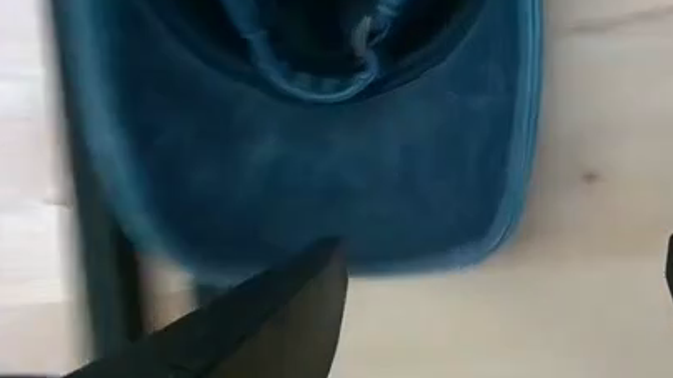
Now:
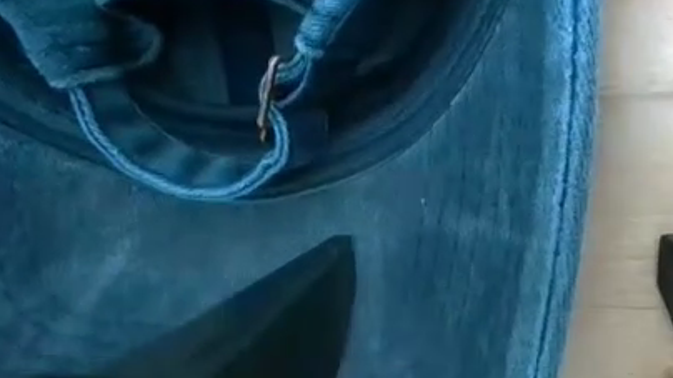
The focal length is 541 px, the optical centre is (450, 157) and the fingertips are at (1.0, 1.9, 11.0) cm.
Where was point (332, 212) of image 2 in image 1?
[397, 104]
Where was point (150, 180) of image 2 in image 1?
[297, 91]
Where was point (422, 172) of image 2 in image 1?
[454, 77]
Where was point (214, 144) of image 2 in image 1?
[319, 71]
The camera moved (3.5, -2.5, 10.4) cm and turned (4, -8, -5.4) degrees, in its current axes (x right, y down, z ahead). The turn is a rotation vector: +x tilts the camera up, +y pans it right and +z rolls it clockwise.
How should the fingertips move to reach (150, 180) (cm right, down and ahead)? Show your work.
Same point in image 1: (297, 91)
Lens distortion: small
With the camera's turn undone = (297, 91) rotated by (-4, 8, 5.4) degrees = (381, 120)
Shift in x = 381 − 150 = 231 px
Pixels from centre = 381 − 450 = -69 px
Depth = (focal length × move right − pixels from centre × move ahead) ÷ shift = (541 × 3.5 − (-69) × 10.4) ÷ 231 = (1893.5 − (-717.6)) ÷ 231 = 2611.1 ÷ 231 = 11.3 cm
Right of the camera = (x − centre x) × depth ÷ focal length = (150 − 450) × 11.3 ÷ 541 = -6.3 cm
Down from the camera = (y − centre y) × depth ÷ focal length = (180 − 157) × 11.3 ÷ 541 = 0.5 cm
From the fingertips = (right, down, depth) − fingertips = (-6.3, 0.5, 11.3) − (1.0, 1.9, 11.0) = (-7.3, -1.4, 0.3) cm
Between the fingers? no
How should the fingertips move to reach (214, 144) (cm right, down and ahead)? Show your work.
Same point in image 1: (319, 71)
Lens distortion: small
With the camera's turn undone = (319, 71) rotated by (-4, 8, 5.4) degrees = (404, 103)
Shift in x = 404 − 214 = 190 px
Pixels from centre = 404 − 450 = -46 px
Depth = (focal length × move right − pixels from centre × move ahead) ÷ shift = (541 × 3.5 − (-46) × 10.4) ÷ 190 = (1893.5 − (-478.4)) ÷ 190 = 2371.9 ÷ 190 = 12.5 cm
Right of the camera = (x − centre x) × depth ÷ focal length = (214 − 450) × 12.5 ÷ 541 = -5.5 cm
Down from the camera = (y − centre y) × depth ÷ focal length = (144 − 157) × 12.5 ÷ 541 = -0.3 cm
From the fingertips = (right, down, depth) − fingertips = (-5.5, -0.3, 12.5) − (1.0, 1.9, 11.0) = (-6.5, -2.2, 1.5) cm
Between the fingers? no
